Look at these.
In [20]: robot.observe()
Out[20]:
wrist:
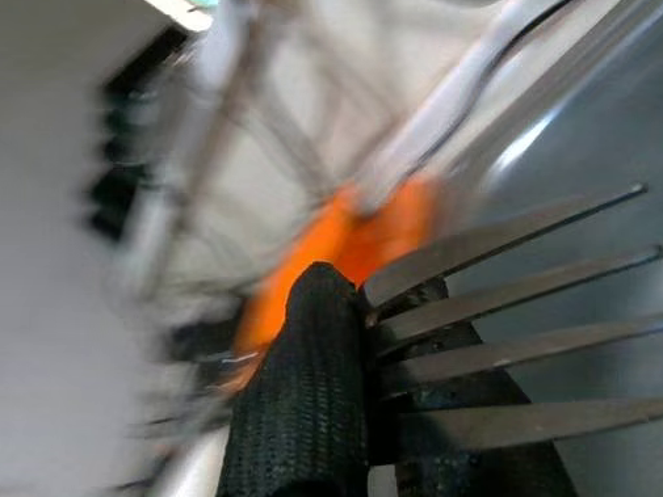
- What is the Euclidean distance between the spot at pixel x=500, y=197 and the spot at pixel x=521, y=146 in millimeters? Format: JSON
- {"result_mm": 35}
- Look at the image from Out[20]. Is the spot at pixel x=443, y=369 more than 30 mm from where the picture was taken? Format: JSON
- {"result": true}
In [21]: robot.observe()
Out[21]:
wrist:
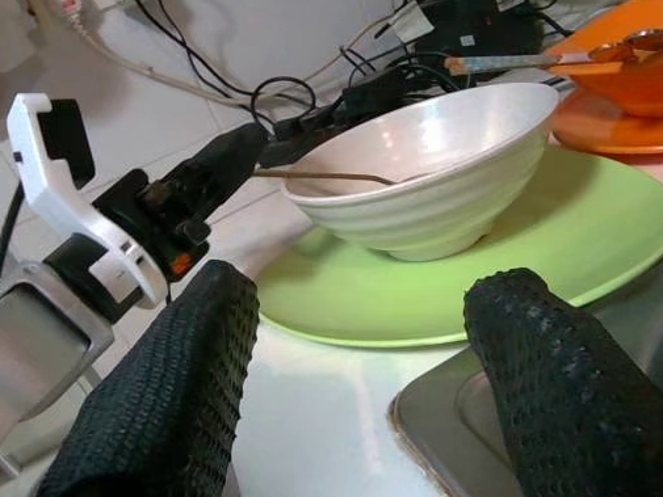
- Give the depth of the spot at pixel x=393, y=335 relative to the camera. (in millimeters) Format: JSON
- {"result_mm": 241}
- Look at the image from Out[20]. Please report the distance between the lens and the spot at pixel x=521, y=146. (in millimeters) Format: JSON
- {"result_mm": 338}
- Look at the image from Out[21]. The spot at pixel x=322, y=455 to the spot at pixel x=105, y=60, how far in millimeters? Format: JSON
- {"result_mm": 651}
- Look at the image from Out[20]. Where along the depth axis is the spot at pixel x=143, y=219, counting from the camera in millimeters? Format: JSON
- {"result_mm": 714}
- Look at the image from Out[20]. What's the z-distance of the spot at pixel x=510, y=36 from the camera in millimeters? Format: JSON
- {"result_mm": 391}
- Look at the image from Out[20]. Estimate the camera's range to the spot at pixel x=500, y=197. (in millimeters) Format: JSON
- {"result_mm": 349}
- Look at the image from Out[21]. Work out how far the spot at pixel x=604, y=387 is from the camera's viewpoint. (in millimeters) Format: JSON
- {"result_mm": 64}
